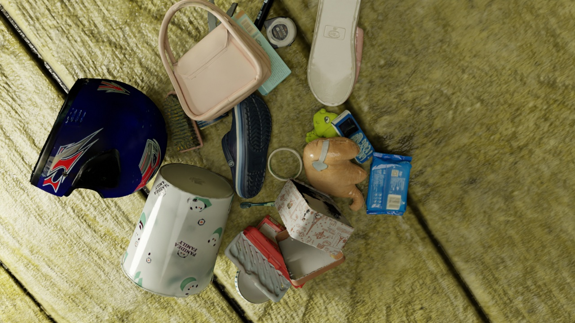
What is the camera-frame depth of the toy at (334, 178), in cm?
96.0
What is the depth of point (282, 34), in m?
0.884
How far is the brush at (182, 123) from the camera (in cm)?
98.3
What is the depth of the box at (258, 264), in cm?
102.9
